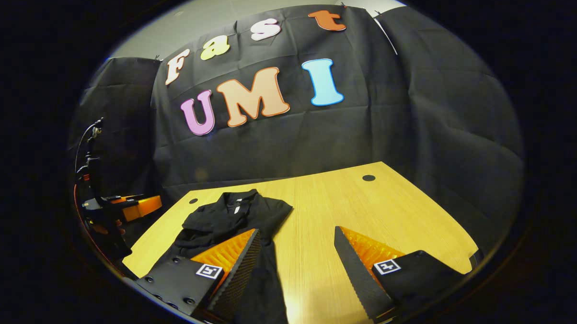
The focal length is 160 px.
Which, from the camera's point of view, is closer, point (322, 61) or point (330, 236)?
point (330, 236)

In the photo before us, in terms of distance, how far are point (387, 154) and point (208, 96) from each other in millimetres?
1113

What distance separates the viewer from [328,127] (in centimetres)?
77.3

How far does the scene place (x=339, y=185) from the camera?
0.580 m

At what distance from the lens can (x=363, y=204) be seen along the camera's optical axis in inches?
16.39

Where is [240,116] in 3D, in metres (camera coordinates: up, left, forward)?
(0.302, 0.272, 0.841)

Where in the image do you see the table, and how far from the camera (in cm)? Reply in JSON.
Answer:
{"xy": [371, 215], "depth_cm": 35.9}

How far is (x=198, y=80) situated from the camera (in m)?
0.786

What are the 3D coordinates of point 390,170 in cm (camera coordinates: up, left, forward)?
(-3.1, -44.5, 58.6)

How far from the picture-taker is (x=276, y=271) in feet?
0.828

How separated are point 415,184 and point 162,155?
1870mm

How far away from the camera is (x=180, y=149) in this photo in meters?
0.974

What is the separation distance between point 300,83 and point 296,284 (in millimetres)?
885

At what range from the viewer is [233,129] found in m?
0.875

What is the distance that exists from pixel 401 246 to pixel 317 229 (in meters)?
0.218

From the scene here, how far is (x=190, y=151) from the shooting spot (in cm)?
96.6

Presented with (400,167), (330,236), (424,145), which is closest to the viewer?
(330,236)

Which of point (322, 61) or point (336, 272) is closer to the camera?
point (336, 272)
